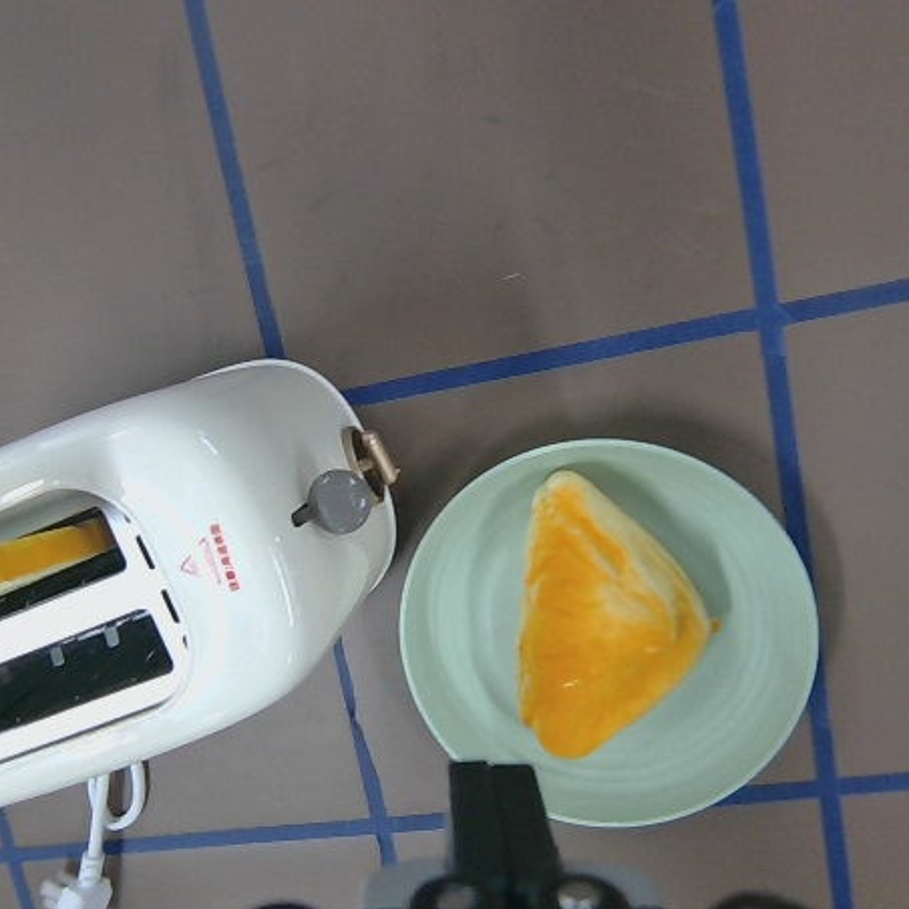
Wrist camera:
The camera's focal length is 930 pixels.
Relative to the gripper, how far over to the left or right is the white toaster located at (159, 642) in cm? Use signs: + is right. -10.9
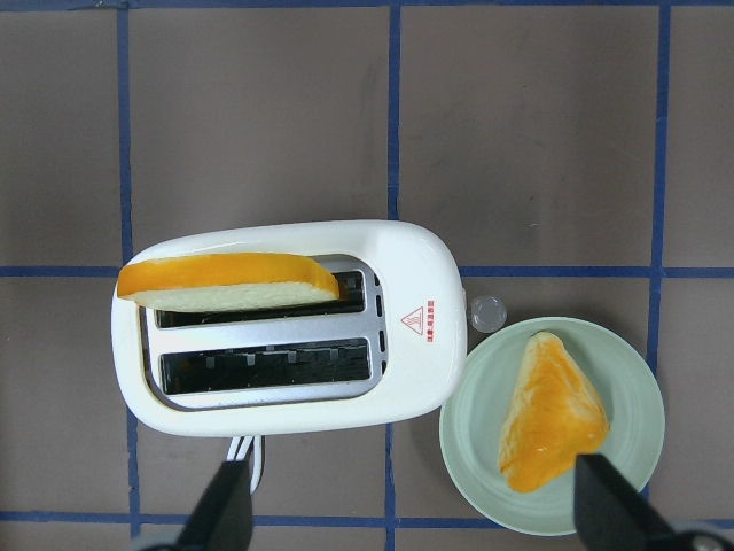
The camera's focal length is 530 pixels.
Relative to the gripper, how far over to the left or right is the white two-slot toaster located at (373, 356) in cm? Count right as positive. -1.0
